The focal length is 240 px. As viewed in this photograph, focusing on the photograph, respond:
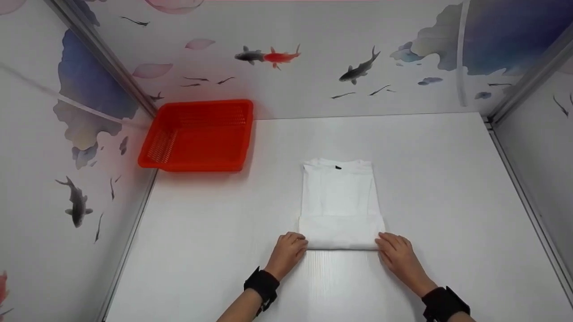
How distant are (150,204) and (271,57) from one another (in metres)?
0.596

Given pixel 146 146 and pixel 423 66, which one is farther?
pixel 146 146

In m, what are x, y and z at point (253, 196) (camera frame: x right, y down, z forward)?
(-0.091, 0.112, 0.745)

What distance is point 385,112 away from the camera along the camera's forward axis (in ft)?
2.676

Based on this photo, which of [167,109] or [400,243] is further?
[167,109]

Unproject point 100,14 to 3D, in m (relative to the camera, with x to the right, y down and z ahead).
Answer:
(-0.593, -0.477, 0.777)

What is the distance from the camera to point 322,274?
61.4 centimetres

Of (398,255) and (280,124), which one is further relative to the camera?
(280,124)

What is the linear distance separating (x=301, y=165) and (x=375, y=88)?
34.3 cm

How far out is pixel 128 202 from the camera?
782 mm

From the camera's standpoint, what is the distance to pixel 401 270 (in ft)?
1.752

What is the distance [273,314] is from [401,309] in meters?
0.304

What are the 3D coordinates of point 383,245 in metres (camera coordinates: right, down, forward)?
(0.251, 0.211, 0.588)

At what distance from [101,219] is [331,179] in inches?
27.06

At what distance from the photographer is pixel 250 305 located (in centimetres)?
47.1

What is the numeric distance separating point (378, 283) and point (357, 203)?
20.6 centimetres

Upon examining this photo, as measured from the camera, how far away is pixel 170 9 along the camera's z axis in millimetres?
575

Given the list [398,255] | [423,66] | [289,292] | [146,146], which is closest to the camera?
[398,255]

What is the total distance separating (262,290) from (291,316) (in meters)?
0.133

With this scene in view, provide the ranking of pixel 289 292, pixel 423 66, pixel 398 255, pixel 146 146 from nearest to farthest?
pixel 398 255 → pixel 289 292 → pixel 423 66 → pixel 146 146

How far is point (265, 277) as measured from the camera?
529mm

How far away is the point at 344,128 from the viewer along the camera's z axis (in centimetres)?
83.3

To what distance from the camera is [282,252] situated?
22.16 inches
